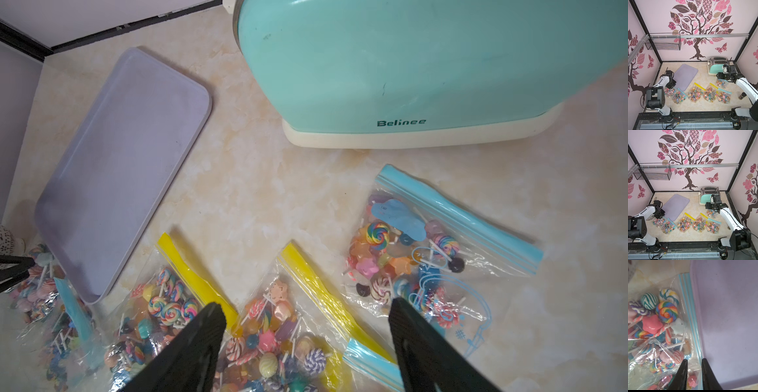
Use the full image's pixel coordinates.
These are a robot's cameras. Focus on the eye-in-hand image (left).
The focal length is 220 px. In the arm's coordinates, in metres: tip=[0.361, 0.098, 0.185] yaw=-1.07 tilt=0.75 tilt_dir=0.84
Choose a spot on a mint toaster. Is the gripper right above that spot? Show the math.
Mint toaster: pixel (408, 61)
Going straight down, the gripper lands at: (350, 274)
Error right in the picture ≈ 0.056 m
Error up in the picture ≈ 0.135 m
Picture right, in the arm's axes = (cos(yaw), sin(yaw)) = (cos(-1.07), sin(-1.07)) = (0.480, -0.877)
Picture up, in the arm's axes = (-sin(yaw), cos(yaw)) = (0.877, 0.480)
Move = error right × picture right + error up × picture up = 0.056 × (0.480, -0.877) + 0.135 × (0.877, 0.480) = (0.145, 0.016) m
Target = tip + move = (0.361, 0.098) + (0.145, 0.016) = (0.506, 0.114) m
Length of the move = √(0.145² + 0.016²) = 0.146 m
Lined up (within 0.02 m)? 0.146 ≥ 0.02, so no
